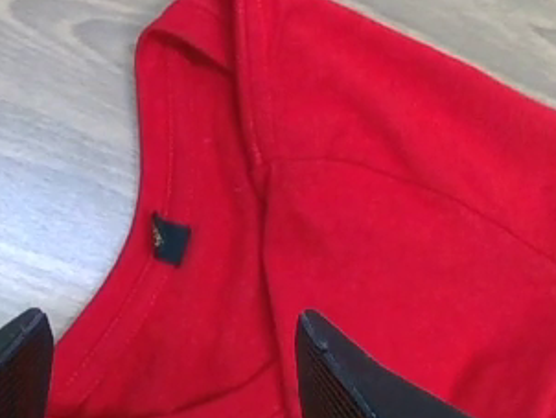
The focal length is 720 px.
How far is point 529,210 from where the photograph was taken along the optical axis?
0.318m

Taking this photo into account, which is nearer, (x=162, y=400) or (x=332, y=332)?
(x=332, y=332)

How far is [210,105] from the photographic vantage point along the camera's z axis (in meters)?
0.289

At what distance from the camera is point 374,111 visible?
11.84 inches

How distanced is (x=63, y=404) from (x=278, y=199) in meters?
0.114

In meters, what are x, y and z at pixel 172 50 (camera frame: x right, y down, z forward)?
(-0.042, -0.062, 0.284)

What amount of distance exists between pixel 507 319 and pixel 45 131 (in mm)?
202

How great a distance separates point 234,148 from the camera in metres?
0.289

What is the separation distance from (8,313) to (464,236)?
7.31 inches

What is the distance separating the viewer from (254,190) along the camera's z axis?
0.288 m

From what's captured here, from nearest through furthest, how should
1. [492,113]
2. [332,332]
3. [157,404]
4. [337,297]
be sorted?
[332,332] → [157,404] → [337,297] → [492,113]

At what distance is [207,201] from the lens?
0.934 feet

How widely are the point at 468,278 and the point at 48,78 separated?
188 millimetres

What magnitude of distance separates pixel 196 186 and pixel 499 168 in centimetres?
12.9

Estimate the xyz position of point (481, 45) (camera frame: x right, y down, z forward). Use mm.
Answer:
(89, -72, 333)

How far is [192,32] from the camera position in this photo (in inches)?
11.04

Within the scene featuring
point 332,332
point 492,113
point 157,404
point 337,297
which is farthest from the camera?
point 492,113

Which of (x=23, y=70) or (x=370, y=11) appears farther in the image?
(x=370, y=11)

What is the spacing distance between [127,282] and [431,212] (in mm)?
127

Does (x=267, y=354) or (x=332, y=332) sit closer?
(x=332, y=332)

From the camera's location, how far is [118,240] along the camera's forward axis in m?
0.276

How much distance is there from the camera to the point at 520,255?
31.3 centimetres

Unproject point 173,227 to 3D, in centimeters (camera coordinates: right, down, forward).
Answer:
(-4.0, 0.7, 27.5)
